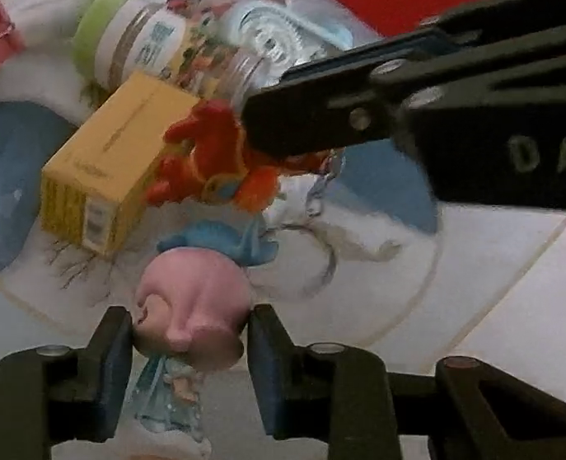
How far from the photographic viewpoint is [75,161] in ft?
0.657

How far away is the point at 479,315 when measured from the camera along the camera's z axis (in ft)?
0.860

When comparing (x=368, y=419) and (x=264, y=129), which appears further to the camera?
(x=264, y=129)

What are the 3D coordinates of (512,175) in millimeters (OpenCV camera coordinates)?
(40, -9, 103)

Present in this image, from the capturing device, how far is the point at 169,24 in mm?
249

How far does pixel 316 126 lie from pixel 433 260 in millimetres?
144

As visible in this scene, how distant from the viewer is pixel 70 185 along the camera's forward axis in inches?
7.74

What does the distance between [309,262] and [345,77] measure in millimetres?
119

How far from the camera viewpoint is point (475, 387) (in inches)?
3.73

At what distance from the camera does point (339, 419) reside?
87 millimetres

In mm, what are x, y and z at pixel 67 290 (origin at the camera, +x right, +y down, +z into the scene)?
(-74, 22, 203)

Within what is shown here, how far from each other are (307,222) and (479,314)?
87 mm

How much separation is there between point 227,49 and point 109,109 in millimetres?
59

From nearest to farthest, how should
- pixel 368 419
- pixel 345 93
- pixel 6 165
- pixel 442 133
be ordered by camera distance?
pixel 368 419 → pixel 442 133 → pixel 345 93 → pixel 6 165

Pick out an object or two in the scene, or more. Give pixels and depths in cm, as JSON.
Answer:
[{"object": "pink-haired doll", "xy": [188, 326], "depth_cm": 14.0}]

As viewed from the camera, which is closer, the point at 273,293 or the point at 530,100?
the point at 530,100

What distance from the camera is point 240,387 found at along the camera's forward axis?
204mm

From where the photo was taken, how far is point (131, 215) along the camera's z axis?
215 millimetres
